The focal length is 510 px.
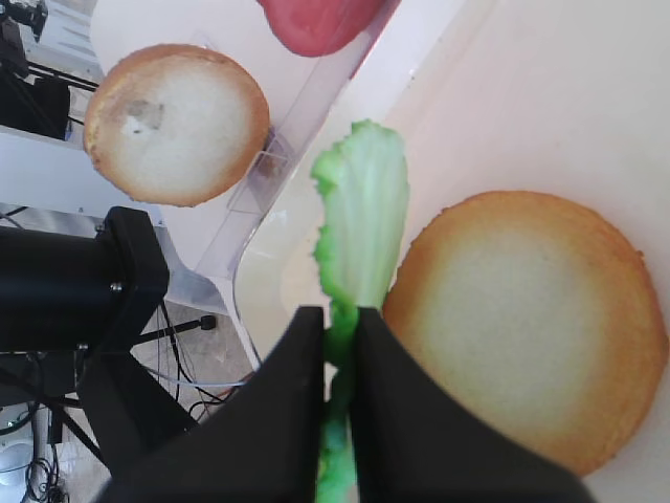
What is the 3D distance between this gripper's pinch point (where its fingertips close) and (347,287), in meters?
0.014

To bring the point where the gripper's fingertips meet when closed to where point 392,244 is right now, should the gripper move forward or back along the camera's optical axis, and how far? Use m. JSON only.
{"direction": "forward", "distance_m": 0.025}

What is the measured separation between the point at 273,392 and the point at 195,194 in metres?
0.241

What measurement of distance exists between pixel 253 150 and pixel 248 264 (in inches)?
2.83

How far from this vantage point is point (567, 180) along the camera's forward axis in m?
0.183

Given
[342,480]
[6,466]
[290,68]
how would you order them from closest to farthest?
1. [342,480]
2. [290,68]
3. [6,466]

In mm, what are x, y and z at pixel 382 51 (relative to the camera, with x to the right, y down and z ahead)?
(20, -83, 231)

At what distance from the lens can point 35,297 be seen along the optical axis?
0.378 m

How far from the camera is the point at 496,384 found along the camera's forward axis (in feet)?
0.580

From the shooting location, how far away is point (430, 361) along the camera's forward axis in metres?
0.197

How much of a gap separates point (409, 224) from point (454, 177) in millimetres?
29

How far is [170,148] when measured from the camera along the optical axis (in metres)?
0.276

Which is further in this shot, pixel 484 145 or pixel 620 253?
pixel 484 145

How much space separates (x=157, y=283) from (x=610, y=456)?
343 millimetres

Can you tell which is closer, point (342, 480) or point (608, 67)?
point (342, 480)

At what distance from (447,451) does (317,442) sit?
0.048 metres

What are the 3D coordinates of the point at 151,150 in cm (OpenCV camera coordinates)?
(-9.9, -4.5, 27.2)

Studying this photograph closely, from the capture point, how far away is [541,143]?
0.192 metres

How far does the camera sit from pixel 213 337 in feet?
6.506

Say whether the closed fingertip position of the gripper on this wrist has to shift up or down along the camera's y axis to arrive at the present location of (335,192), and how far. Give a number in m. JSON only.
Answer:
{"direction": "up", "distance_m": 0.036}

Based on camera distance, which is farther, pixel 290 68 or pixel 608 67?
pixel 290 68

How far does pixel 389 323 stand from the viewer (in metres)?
0.213

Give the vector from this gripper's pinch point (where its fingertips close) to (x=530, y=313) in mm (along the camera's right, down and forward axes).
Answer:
(65, 1, 50)

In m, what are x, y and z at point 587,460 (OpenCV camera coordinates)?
(0.075, 0.067, 0.155)

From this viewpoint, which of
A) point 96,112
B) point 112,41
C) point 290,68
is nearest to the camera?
point 96,112

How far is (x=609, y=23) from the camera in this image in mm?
180

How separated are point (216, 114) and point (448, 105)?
0.128 m
